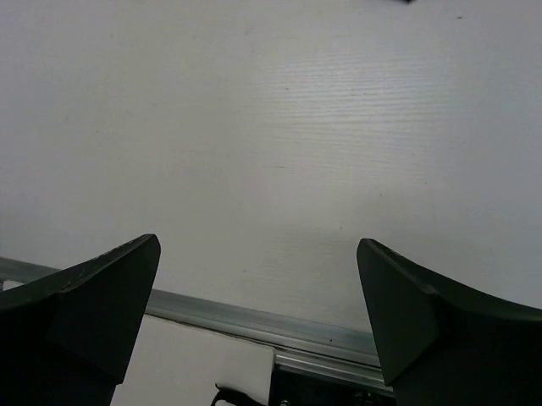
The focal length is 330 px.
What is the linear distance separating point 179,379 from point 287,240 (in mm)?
214

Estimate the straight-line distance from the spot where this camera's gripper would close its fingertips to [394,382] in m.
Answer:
0.075

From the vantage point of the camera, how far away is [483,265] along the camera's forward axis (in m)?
0.288

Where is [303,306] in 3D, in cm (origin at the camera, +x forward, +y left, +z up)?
(34.3, -3.3, -10.2)

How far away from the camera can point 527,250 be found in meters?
0.277

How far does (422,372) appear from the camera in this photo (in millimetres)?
87

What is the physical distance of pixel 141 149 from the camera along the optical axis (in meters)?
0.396

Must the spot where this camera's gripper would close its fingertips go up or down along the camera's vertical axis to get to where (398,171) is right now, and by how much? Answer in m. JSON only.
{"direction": "up", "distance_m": 0.051}

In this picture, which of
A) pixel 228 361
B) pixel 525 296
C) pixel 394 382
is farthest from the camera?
pixel 228 361

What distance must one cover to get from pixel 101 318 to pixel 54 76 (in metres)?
0.460

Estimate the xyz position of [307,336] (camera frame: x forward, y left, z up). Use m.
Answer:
(0.344, -0.038, -0.133)

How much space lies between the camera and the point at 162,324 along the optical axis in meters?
0.392

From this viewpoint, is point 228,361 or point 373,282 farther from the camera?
point 228,361

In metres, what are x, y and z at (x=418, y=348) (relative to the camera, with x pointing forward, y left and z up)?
(0.088, -0.040, -0.038)

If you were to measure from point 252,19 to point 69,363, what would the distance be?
13.95 inches

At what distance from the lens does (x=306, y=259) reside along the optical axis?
339 millimetres

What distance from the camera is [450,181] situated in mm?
293

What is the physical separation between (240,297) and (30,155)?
358 millimetres

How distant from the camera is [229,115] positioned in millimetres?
357

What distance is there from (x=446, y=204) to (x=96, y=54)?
0.436m

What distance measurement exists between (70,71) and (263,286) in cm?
37.0

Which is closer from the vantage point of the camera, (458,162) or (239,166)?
(458,162)

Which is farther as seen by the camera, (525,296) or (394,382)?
(525,296)

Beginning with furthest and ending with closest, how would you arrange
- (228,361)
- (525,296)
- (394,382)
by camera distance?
(228,361)
(525,296)
(394,382)

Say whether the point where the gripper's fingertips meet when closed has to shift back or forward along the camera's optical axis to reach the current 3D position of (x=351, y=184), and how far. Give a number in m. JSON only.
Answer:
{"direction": "forward", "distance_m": 0.171}

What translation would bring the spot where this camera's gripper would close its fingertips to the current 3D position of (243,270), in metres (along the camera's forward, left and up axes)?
(0.213, 0.024, -0.051)

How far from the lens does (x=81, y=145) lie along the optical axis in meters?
0.425
